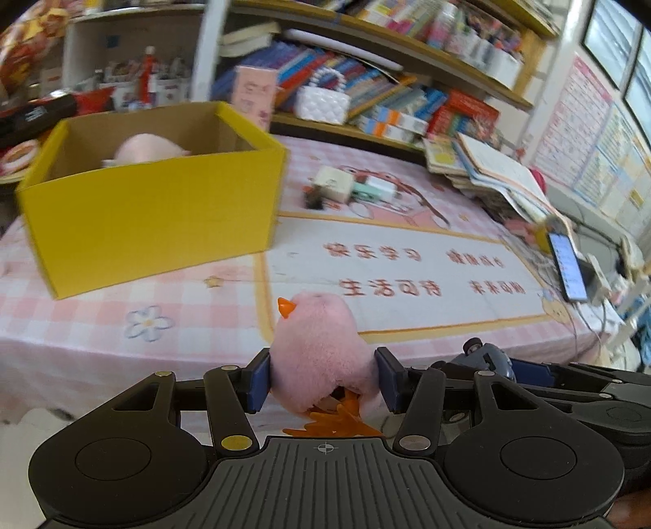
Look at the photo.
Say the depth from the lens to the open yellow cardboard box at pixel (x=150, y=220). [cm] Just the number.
21.7
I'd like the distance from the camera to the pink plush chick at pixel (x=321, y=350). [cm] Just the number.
12.3
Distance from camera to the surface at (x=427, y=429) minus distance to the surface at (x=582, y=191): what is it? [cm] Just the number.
-127.5
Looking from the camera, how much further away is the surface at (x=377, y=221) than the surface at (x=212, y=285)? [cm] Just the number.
17.7
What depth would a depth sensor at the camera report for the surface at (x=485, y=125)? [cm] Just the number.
76.8
